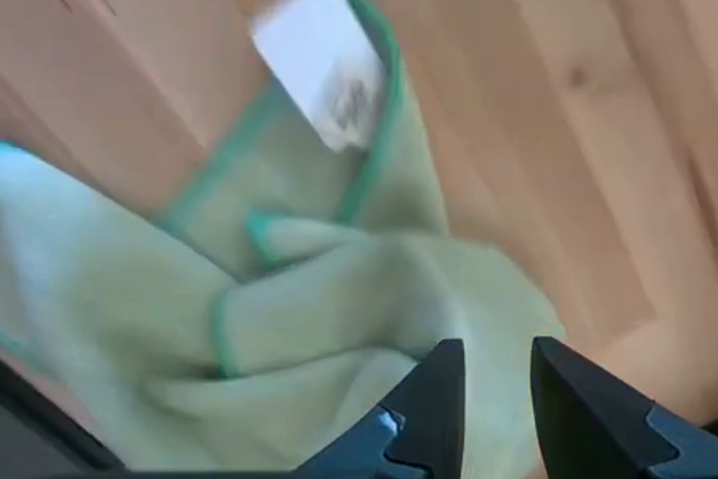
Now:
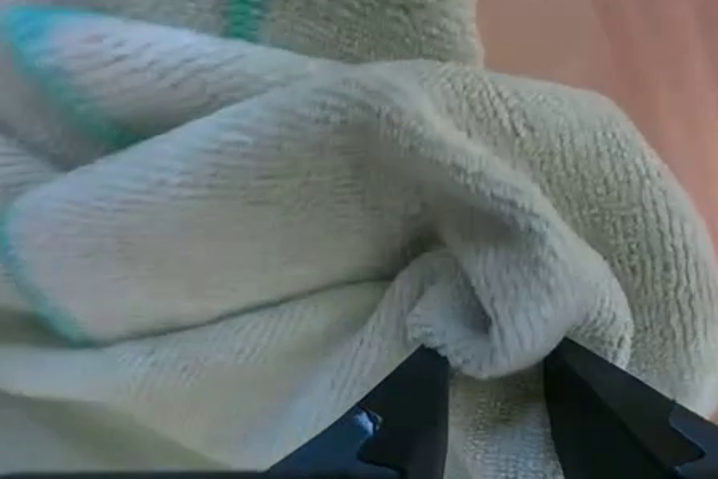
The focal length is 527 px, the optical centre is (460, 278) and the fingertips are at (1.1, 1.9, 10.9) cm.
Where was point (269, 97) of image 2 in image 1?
[345, 248]
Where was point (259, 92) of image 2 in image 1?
[342, 246]
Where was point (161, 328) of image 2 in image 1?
[278, 365]
